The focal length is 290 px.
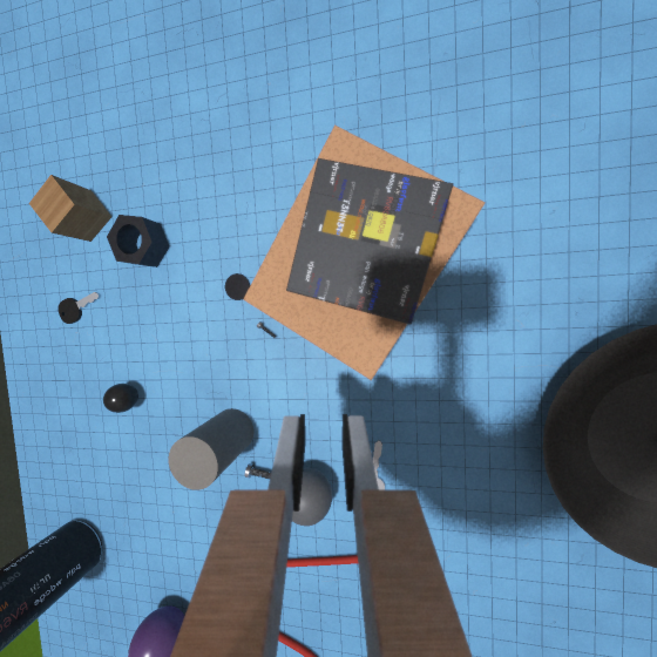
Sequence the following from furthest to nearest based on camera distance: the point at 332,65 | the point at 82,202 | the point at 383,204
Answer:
1. the point at 82,202
2. the point at 332,65
3. the point at 383,204

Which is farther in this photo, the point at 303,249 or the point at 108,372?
the point at 108,372

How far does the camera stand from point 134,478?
281 millimetres

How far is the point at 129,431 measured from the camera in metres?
0.278

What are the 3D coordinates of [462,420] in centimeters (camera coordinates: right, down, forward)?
(10.3, 7.0, 21.9)

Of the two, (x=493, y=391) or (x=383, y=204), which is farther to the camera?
(x=493, y=391)

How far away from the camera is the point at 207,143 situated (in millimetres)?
241

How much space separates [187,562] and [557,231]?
0.423 metres

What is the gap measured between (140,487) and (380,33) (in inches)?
17.27

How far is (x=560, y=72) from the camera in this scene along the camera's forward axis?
191 mm

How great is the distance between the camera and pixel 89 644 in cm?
30.9

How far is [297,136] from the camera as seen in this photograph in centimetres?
22.7

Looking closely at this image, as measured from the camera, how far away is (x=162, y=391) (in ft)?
0.878

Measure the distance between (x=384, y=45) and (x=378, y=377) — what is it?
0.809 ft

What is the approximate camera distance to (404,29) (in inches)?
8.13

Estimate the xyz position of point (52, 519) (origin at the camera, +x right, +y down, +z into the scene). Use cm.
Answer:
(-29.4, 20.3, 30.6)

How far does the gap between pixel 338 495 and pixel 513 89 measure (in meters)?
0.331

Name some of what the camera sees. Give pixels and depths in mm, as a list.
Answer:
- coin (237,286): 244 mm
- nut (128,241): 252 mm
- cylinder (210,448): 198 mm
- bolt (261,326): 240 mm
- ball (313,498): 209 mm
- box (367,238): 152 mm
